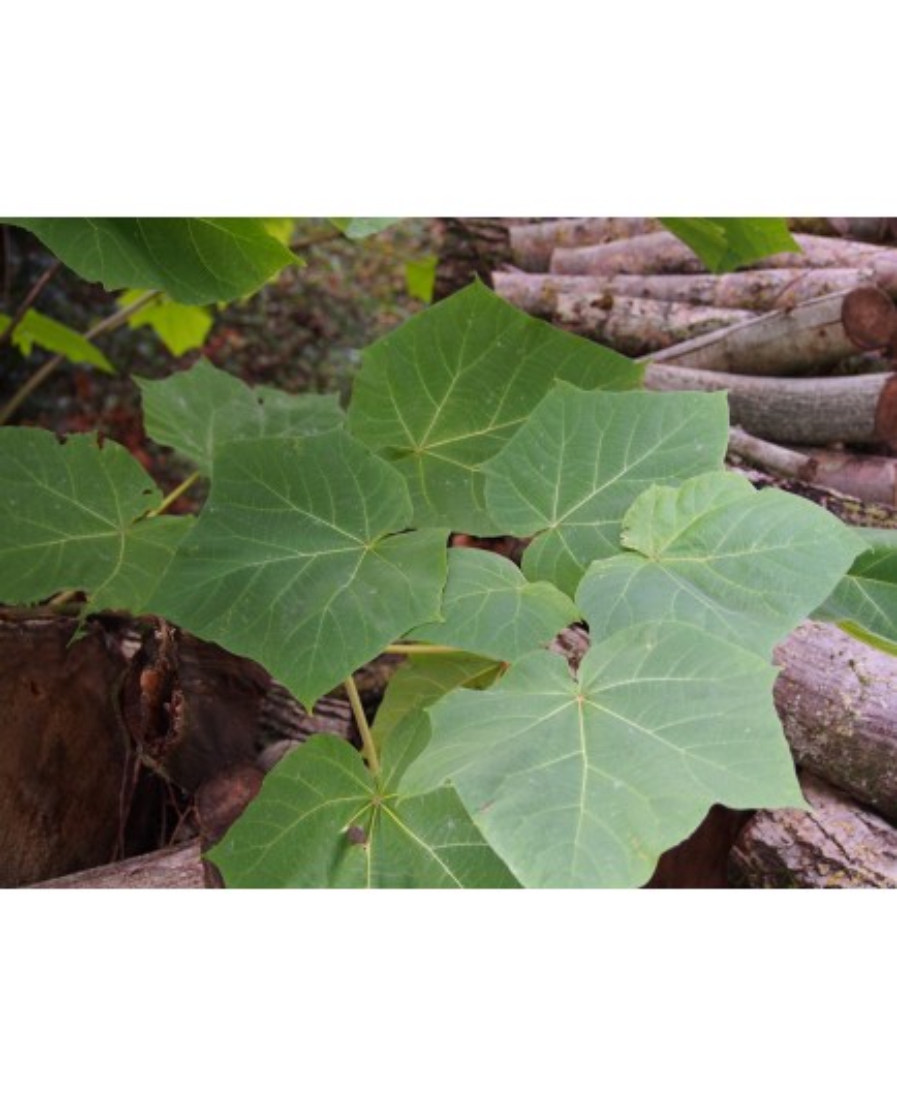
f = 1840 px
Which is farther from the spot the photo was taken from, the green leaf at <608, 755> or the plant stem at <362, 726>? The plant stem is farther.
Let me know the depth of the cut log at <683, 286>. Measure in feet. Estimated at 6.5 ft.
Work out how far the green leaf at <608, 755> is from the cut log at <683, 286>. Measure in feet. They're about 3.5 ft apart.
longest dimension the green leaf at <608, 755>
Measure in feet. Approximately 0.7 ft.
